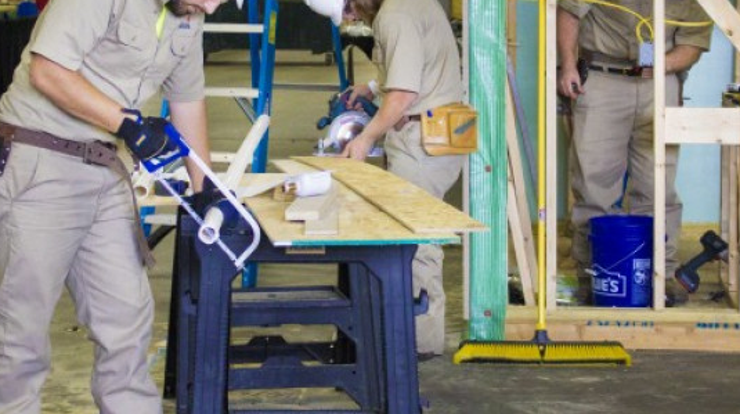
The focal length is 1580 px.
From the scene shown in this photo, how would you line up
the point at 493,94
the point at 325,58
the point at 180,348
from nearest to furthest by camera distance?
the point at 180,348 → the point at 493,94 → the point at 325,58

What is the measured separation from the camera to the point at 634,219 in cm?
734

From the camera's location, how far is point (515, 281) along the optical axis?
804cm

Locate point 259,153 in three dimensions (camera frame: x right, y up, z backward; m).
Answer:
(-0.59, 0.29, -8.36)

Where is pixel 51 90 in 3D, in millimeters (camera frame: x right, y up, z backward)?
(-955, 349, -4725)

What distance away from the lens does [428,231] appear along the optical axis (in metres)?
4.63

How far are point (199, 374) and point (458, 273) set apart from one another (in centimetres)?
419

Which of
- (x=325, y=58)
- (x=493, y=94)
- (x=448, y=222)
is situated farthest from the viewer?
(x=325, y=58)

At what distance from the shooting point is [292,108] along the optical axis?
17.3m

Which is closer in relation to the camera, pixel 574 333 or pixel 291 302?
pixel 291 302

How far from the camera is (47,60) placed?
4.70 metres

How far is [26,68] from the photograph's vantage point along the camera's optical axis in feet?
16.1

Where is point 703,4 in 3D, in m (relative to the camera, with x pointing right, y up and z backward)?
(1.41, 0.86, -6.69)

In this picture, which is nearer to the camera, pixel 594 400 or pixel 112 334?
pixel 112 334

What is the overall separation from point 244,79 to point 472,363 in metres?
13.2

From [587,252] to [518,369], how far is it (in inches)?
48.3

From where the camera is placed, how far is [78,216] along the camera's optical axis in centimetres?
494

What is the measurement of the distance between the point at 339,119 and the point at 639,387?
1881 millimetres

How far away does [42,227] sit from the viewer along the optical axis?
4.86 metres

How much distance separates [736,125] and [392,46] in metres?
1.58

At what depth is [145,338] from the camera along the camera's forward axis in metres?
5.17

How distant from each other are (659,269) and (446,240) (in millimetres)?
2673
